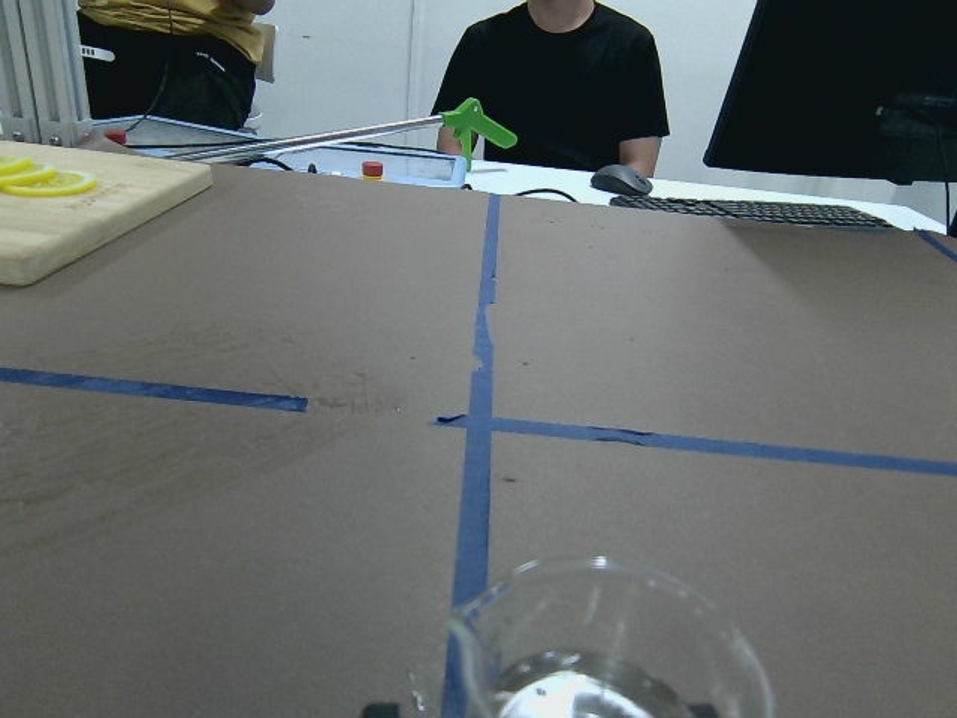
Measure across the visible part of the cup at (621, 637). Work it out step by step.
True span ≈ 8.2 cm
Edges: (453, 637), (743, 637)
Span in pixels = 743 − 453 = 290 px
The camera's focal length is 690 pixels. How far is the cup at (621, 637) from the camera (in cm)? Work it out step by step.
Depth = focal length × true span / span in pixels = 690 × 8.2 / 290 = 19.5 cm
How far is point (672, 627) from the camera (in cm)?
19.8
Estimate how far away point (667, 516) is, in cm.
24.4
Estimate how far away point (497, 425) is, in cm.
28.6
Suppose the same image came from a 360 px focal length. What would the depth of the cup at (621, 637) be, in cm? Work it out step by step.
Depth = focal length × true span / span in pixels = 360 × 8.2 / 290 = 10.2 cm
